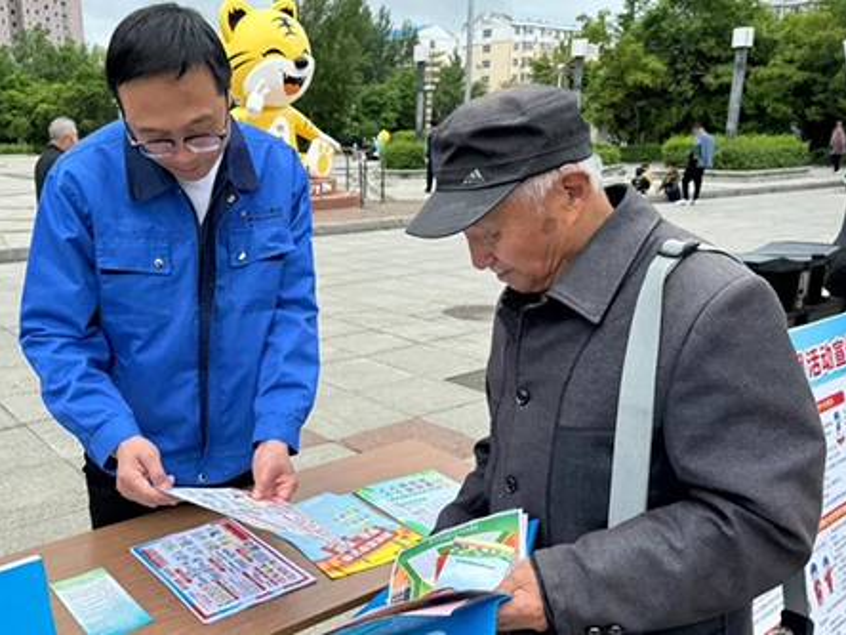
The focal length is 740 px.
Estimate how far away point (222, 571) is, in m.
1.473
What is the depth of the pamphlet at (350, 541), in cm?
160.7
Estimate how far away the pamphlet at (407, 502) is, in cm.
180.9
